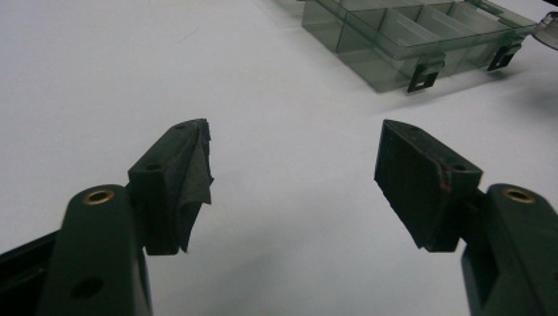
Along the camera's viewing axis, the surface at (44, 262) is 6.1 centimetres out.
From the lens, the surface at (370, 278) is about 13.3 centimetres away.
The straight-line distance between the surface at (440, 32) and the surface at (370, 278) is 24.5 centimetres.
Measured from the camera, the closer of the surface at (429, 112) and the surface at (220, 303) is the surface at (220, 303).
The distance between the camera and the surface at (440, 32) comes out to 26.6 centimetres.
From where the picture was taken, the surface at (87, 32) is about 23.6 centimetres away.
